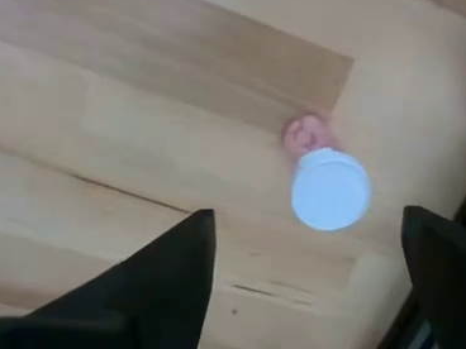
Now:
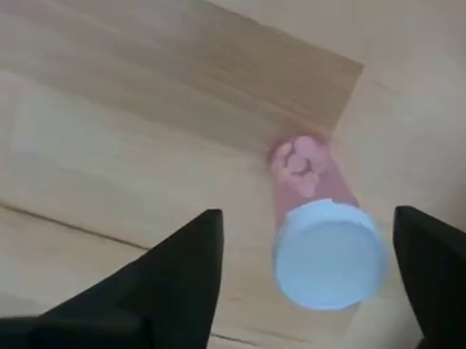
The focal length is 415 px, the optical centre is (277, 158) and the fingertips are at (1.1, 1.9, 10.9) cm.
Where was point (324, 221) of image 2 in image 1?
[328, 162]
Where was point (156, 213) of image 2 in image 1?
[194, 181]
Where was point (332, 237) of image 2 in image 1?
[333, 172]
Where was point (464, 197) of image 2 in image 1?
[442, 167]
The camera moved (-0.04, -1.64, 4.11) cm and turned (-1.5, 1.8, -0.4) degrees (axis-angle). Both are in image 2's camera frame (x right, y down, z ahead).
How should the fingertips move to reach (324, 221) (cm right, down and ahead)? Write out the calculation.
In image 1: (328, 162)
Lens distortion: small
With the camera's turn undone = (328, 162) rotated by (1.5, -1.8, 0.4) degrees = (315, 151)
Parallax in y = 151 - 221 = -70 px
Pixels from centre = 151 - 158 = -7 px
Depth = (focal length * move down - pixels from centre * move ahead) / parallax = (415 * (-1.64) - (-7) * 4.11) / (-70) = (-680.6 - (-28.77)) / (-70) = -651.83 / (-70) = 9.3 cm
Right of the camera = (x - centre x) * depth / focal length = (324 - 277) * 9.3 / 415 = 1.1 cm
Down from the camera = (y - centre y) * depth / focal length = (221 - 158) * 9.3 / 415 = 1.4 cm
From the fingertips = (right, down, depth) - fingertips = (1.1, 1.4, 9.3) - (1.1, 1.9, 10.9) = (0.0, -0.5, -1.6) cm
Between the fingers? yes
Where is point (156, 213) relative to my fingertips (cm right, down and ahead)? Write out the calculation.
In image 1: (194, 181)
Lens distortion: small
With the camera's turn undone = (194, 181) rotated by (1.5, -1.8, 0.4) degrees = (180, 170)
Parallax in y = 170 - 213 = -43 px
Pixels from centre = 170 - 158 = 12 px
Depth = (focal length * move down - pixels from centre * move ahead) / parallax = (415 * (-1.64) - 12 * 4.11) / (-43) = (-680.6 - 49.32) / (-43) = -729.92 / (-43) = 17.0 cm
Right of the camera = (x - centre x) * depth / focal length = (156 - 277) * 17.0 / 415 = -5.0 cm
Down from the camera = (y - centre y) * depth / focal length = (213 - 158) * 17.0 / 415 = 2.3 cm
From the fingertips = (right, down, depth) - fingertips = (-5.0, 2.3, 17.0) - (1.1, 1.9, 10.9) = (-6.1, 0.4, 6.1) cm
Between the fingers? no
